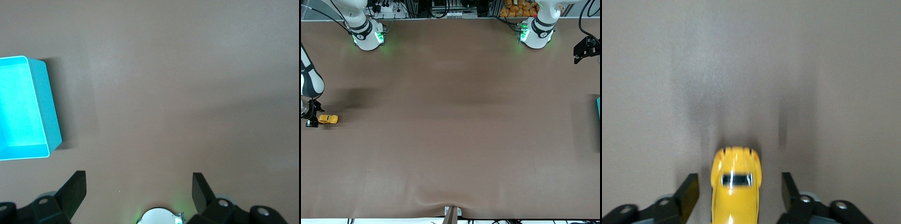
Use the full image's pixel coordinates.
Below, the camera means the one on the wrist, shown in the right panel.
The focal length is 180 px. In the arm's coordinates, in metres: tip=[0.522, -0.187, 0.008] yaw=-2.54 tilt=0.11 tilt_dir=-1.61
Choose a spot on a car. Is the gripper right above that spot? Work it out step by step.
Car: pixel (736, 184)
Spot straight below the gripper: (740, 178)
Offset right in the picture ≈ -0.003 m
Offset up in the picture ≈ 0.006 m (as if seen from straight overhead; perspective puts the point's pixel below the landing spot)
Picture right, in the arm's axes = (cos(yaw), sin(yaw)) = (cos(-2.54), sin(-2.54)) = (-0.824, -0.566)
Picture up, in the arm's axes = (-sin(yaw), cos(yaw)) = (0.566, -0.824)
Move = offset right × picture right + offset up × picture up = -0.003 × (-0.824, -0.566) + 0.006 × (0.566, -0.824) = (0.006, -0.003) m
Target = tip + move = (0.522, -0.187) + (0.006, -0.003) = (0.528, -0.190) m
Length of the move = √(0.006² + (-0.003)²) = 0.007 m
Lined up (within 0.02 m)? 0.007 < 0.02, so yes
